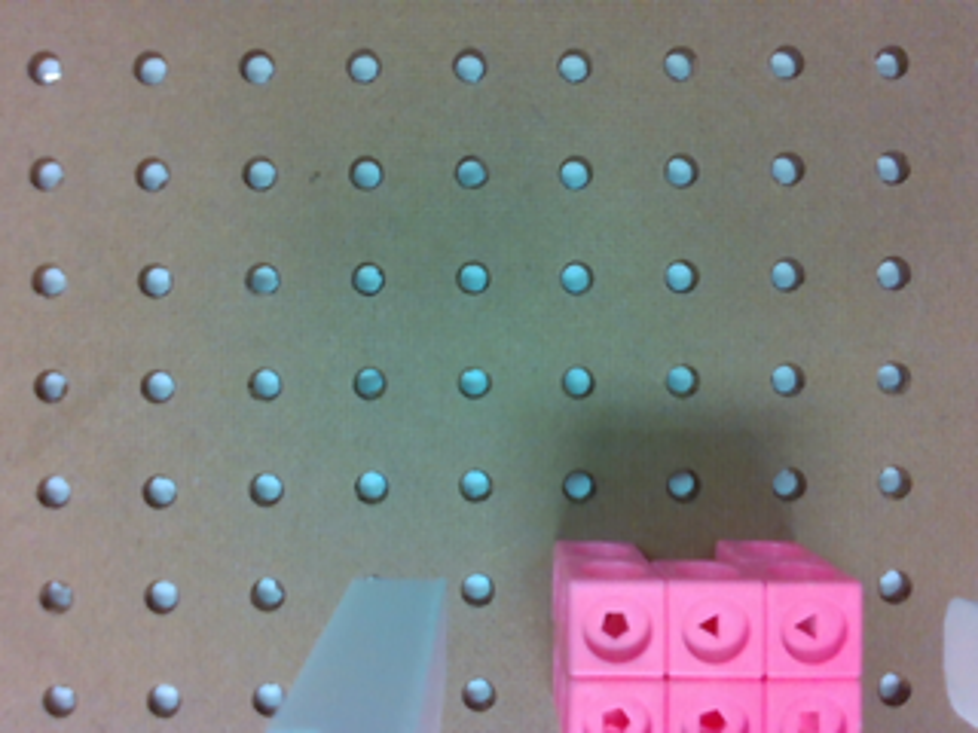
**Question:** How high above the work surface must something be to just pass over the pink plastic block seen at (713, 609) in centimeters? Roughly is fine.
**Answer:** 4 cm

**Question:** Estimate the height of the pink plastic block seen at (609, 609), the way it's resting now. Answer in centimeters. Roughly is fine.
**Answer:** 4 cm

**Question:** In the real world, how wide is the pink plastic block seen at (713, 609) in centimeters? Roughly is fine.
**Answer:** 2 cm

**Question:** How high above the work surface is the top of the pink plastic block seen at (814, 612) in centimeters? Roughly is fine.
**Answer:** 4 cm

